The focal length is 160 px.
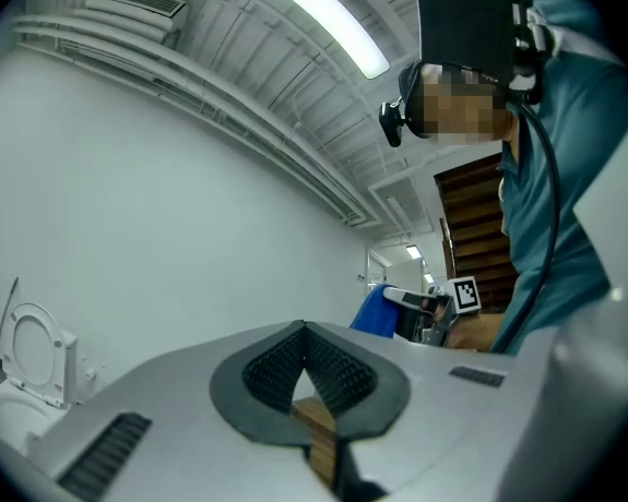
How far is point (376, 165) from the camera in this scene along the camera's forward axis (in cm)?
177.9

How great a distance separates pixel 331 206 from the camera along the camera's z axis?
233.0cm

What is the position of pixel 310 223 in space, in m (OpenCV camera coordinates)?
(-0.038, -0.335, 1.951)

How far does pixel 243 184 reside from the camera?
4.393 feet

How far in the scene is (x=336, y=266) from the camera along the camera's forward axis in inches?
86.74

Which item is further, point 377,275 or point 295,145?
point 377,275

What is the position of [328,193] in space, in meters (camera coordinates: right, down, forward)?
(0.189, -0.738, 2.042)

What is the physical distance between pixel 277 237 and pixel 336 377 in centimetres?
154.1

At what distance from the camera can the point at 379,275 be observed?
3.308 metres

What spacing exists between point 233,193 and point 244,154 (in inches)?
18.65

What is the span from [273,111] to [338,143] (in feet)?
2.483

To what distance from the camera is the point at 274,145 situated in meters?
1.326

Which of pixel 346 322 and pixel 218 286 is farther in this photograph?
pixel 346 322

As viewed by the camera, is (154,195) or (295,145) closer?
(154,195)

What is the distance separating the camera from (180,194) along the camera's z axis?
0.937 m

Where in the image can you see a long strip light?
(318, 11)

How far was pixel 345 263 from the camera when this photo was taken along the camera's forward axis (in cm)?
237.6

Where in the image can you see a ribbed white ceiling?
[226,60]

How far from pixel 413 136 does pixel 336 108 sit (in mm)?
844
